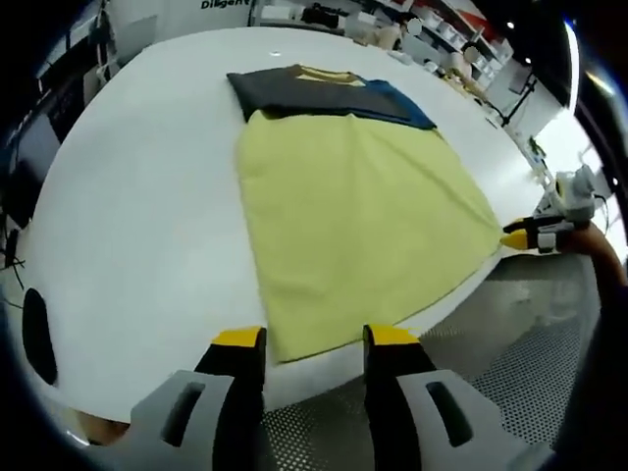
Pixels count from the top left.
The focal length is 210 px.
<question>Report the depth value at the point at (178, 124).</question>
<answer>Somewhere near 0.178 m.</answer>
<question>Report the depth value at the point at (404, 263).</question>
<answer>Somewhere near 0.170 m.</answer>
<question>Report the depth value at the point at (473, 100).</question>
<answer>Somewhere near 1.080 m.</answer>
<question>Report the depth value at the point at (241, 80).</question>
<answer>Somewhere near 0.233 m.</answer>
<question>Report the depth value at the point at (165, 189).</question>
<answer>Somewhere near 0.143 m.</answer>
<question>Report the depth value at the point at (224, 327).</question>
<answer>Somewhere near 0.115 m.</answer>
